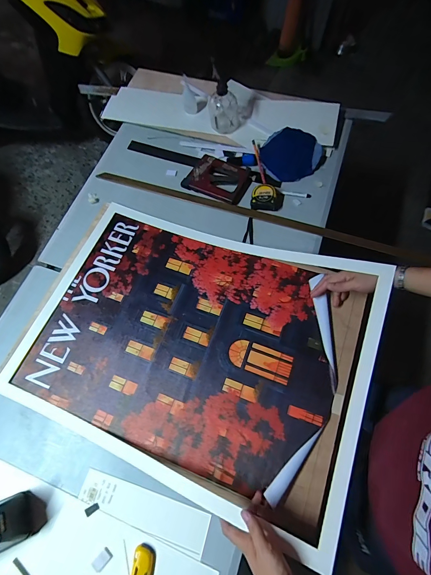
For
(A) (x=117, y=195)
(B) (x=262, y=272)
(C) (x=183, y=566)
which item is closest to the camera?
(C) (x=183, y=566)

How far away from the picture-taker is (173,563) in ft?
1.876

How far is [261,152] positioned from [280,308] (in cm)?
47.1

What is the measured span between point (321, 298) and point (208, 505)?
455mm

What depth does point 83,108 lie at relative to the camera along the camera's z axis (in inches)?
62.01

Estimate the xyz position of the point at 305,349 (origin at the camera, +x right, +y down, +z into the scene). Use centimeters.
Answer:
(20.2, 13.6, 68.2)

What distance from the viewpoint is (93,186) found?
0.887 m

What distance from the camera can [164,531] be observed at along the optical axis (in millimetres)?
591

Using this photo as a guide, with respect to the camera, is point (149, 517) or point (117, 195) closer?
point (149, 517)

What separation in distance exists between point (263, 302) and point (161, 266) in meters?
0.272

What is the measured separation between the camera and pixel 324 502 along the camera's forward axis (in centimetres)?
58.5

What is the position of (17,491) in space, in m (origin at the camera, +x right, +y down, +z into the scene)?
(-0.392, 0.403, 0.629)

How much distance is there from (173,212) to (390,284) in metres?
0.556

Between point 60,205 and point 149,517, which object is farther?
point 60,205

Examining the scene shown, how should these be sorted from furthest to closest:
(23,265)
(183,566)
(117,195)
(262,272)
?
(23,265), (117,195), (262,272), (183,566)

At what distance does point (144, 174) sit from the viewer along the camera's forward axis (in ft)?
2.972

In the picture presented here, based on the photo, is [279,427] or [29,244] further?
[29,244]

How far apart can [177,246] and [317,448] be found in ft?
1.823

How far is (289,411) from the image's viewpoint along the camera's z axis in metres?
0.641

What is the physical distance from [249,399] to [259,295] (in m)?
0.234

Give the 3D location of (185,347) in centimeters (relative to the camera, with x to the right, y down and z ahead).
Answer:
(-6.8, 13.6, 70.6)

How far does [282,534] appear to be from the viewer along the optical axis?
0.502m

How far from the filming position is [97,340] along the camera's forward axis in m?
0.721
